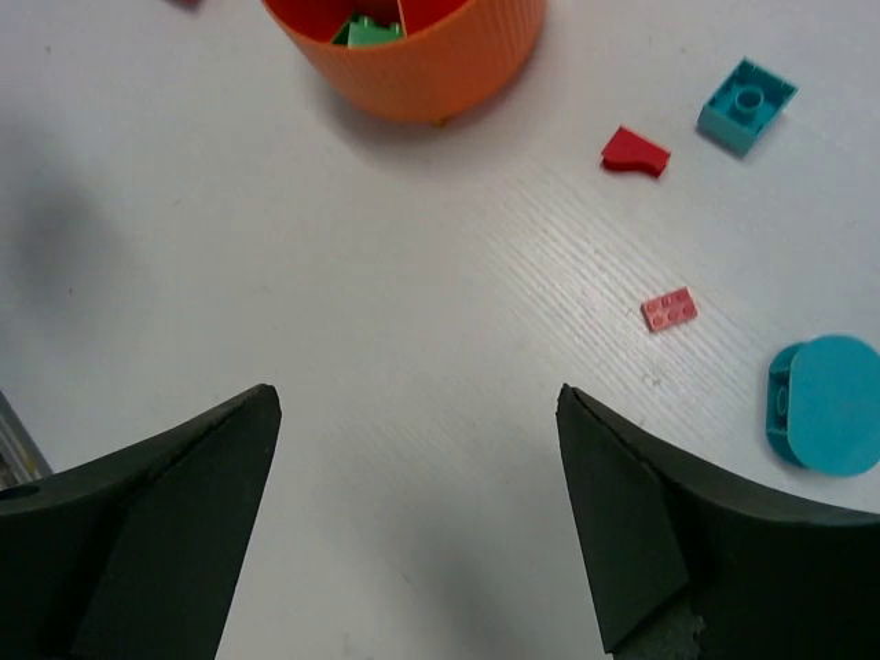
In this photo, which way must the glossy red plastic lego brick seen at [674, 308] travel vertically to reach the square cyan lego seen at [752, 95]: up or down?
up
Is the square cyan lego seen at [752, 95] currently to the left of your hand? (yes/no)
no
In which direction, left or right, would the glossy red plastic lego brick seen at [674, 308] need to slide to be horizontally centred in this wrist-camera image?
left
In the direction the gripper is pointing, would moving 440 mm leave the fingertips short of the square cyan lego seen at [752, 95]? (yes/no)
no
